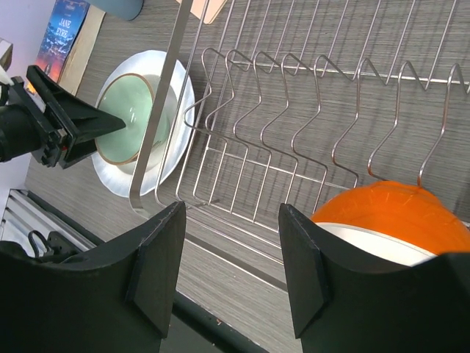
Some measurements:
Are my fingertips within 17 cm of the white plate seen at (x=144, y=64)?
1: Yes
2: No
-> 2
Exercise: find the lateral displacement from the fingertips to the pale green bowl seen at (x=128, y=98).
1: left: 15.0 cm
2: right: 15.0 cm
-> 1
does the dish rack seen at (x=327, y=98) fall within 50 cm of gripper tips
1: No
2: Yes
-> 2
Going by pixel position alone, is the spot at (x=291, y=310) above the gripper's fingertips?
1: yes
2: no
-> 2
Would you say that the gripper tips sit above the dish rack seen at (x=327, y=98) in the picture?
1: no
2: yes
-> 1
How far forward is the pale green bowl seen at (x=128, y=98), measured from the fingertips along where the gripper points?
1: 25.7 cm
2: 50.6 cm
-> 1
